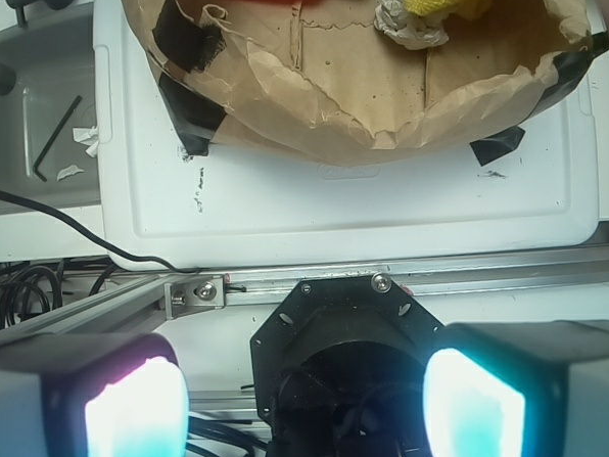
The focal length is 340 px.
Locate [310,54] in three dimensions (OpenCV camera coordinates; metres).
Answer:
(0.005, -0.148, 0.287)

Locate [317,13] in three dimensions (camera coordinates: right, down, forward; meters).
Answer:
(0.011, -0.187, 0.289)

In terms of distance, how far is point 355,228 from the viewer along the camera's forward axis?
27.9 centimetres

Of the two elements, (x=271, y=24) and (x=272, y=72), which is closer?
(x=272, y=72)

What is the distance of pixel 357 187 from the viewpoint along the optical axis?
0.280m

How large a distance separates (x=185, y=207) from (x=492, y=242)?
0.256 meters

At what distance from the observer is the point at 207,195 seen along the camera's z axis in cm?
28.3

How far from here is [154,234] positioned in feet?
0.932

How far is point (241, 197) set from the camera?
28.2 cm

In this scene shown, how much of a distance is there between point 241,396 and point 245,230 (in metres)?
0.150

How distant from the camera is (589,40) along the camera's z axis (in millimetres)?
147

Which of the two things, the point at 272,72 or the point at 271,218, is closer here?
the point at 272,72

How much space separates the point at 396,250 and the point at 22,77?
41.1cm

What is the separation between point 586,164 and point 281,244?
0.874 feet

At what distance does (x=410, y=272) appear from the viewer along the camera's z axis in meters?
0.275

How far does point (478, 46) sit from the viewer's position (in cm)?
26.3

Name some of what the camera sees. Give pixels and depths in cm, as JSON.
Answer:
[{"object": "bench", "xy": [369, 207], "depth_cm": 27.9}]
